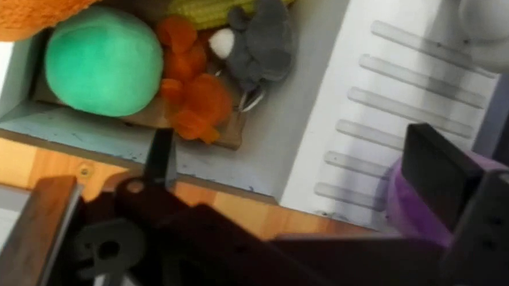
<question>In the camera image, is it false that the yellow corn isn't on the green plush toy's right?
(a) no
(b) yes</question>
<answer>b</answer>
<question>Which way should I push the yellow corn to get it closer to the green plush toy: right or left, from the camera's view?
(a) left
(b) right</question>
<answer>a</answer>
